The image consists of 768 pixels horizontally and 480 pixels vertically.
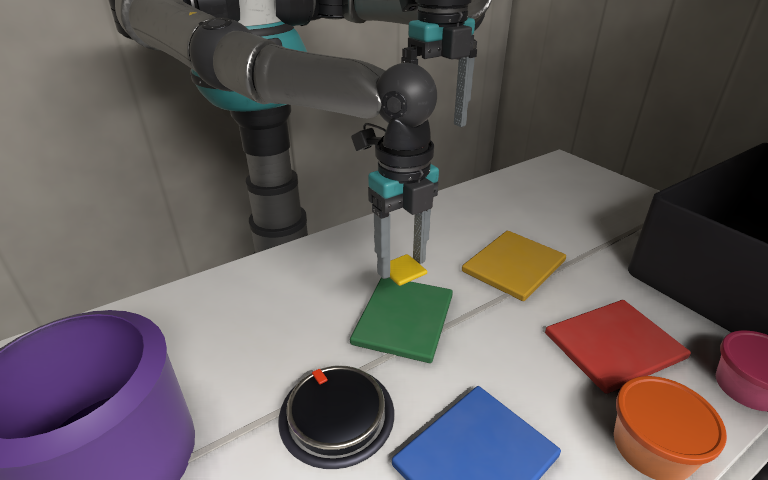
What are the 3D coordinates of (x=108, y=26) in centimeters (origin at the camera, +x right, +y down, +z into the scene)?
(-62.9, -48.8, 108.8)

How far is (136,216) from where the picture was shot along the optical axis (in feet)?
4.347

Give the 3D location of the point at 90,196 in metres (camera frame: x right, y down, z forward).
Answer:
(-0.761, -0.113, 1.235)

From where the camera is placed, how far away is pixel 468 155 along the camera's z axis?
6.435 ft

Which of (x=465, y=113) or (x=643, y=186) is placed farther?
(x=643, y=186)

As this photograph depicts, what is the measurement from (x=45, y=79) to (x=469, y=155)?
4.686ft

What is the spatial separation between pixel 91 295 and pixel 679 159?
68.75 inches

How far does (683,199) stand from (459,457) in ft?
1.907

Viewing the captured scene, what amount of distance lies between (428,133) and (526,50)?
4.547ft

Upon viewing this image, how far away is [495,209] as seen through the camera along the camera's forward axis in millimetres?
988

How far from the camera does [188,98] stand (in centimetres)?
125.6

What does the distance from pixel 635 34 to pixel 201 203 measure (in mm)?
1366

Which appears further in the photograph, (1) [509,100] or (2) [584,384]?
(1) [509,100]

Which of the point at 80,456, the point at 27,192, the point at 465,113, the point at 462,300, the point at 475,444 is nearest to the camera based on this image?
the point at 80,456

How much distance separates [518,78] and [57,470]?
1.790 metres

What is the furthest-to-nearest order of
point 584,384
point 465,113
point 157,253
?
point 157,253, point 465,113, point 584,384

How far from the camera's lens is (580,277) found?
80.1 centimetres

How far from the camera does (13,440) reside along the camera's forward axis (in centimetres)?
39.2

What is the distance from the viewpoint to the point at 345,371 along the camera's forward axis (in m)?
0.610

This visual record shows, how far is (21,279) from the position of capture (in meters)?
1.236

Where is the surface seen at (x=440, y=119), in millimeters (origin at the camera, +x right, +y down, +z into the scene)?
(212, -451, 1783)

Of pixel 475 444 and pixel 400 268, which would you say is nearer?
pixel 475 444

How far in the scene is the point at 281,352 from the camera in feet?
2.189
